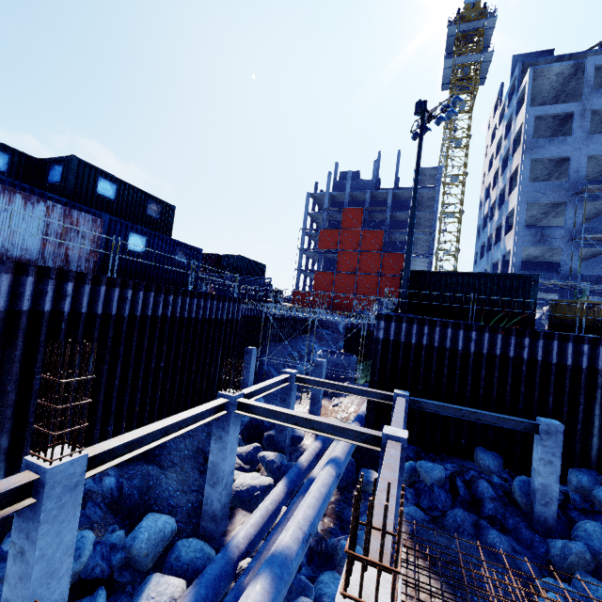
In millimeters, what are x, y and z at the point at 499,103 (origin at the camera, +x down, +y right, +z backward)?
(-25799, 25922, -39406)

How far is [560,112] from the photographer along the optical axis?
26500 mm

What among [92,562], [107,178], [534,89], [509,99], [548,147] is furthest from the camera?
[509,99]

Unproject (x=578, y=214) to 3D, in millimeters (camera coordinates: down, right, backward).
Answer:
(-7287, 23454, -25484)

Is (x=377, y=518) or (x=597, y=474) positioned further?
(x=597, y=474)

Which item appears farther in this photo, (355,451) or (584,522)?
(355,451)

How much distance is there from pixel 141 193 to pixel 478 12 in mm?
49215

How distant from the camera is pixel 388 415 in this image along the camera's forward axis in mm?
14695

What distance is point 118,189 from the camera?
50.1 feet

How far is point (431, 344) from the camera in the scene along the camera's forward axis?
14281 millimetres

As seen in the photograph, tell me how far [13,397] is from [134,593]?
18.4 feet

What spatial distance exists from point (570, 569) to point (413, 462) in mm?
5131

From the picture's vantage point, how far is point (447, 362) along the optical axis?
45.5ft

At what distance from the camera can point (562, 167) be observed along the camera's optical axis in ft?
94.1

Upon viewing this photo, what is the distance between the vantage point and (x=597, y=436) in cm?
1188

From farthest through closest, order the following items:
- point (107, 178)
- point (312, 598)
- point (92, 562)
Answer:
point (107, 178), point (312, 598), point (92, 562)

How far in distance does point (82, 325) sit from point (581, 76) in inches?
1701

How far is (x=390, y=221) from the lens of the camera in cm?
5847

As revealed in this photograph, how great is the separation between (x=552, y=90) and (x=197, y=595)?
44737mm

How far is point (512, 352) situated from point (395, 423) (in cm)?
774

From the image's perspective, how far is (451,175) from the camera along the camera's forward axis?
39500 mm

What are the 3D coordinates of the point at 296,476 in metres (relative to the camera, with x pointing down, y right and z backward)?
(6.75, -0.16, -11.58)

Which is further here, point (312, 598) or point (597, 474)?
point (597, 474)
